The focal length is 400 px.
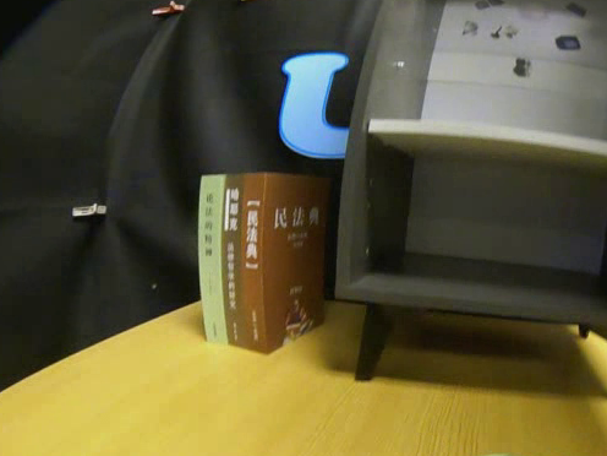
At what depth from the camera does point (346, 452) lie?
29.3 centimetres

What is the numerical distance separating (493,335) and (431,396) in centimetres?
23.9

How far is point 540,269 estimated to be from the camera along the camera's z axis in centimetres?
51.8

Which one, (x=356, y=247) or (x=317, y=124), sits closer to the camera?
(x=356, y=247)

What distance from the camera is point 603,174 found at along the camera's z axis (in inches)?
17.12

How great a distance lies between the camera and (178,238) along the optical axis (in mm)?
1003

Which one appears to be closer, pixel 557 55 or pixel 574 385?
pixel 574 385

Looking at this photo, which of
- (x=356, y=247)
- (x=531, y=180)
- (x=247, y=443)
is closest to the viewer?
(x=247, y=443)

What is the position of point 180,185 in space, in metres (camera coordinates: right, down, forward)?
(-0.334, -0.135, 0.995)

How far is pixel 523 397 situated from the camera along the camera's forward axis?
0.35 meters

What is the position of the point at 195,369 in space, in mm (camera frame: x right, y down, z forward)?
(-163, 195, 493)

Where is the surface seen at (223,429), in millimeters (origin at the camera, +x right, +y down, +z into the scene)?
(-101, 211, 347)

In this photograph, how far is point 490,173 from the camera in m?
0.58

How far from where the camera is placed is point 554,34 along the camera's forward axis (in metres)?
0.57

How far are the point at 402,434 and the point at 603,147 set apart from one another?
0.39 m

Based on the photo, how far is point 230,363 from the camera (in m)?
0.51

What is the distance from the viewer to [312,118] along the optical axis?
0.88 meters

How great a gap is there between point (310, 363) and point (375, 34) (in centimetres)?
46.8

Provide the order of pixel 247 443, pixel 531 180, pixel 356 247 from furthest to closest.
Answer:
pixel 531 180, pixel 356 247, pixel 247 443

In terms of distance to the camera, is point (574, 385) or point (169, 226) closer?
point (574, 385)

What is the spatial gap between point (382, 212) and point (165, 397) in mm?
380

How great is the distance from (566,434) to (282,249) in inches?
17.56

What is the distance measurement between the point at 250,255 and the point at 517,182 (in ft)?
1.41
